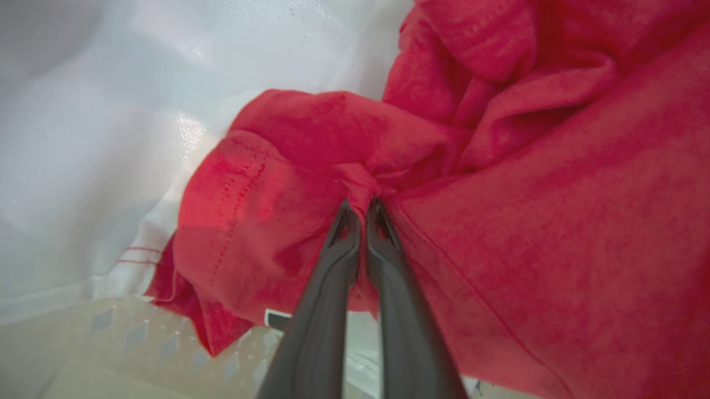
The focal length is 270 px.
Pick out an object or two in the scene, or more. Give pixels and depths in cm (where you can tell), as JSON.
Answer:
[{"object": "basket wall", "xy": [110, 333], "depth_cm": 9.3}, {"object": "liner", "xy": [110, 139], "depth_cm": 8.8}, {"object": "red clothing", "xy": [527, 221]}]

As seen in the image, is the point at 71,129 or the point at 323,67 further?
the point at 323,67

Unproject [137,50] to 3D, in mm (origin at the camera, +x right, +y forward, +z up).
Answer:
(-74, 88, 47)

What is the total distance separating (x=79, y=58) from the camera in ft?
0.242

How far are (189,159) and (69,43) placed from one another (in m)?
0.050

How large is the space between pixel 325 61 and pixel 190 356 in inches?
5.22

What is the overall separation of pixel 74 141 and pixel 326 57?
9.1cm

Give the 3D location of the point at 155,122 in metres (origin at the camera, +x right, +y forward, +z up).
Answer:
(-0.075, 0.098, 0.025)

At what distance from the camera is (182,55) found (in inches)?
3.84

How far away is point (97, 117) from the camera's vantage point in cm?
8.3

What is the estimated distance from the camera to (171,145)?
0.339 feet

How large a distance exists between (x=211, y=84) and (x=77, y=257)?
7.7cm

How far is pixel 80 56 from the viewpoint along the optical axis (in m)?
0.074

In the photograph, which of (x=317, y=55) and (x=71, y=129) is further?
(x=317, y=55)

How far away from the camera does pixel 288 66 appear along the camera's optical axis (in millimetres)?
109

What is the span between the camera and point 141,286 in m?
0.103

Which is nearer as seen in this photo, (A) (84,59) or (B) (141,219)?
(A) (84,59)

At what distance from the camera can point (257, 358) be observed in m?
0.120
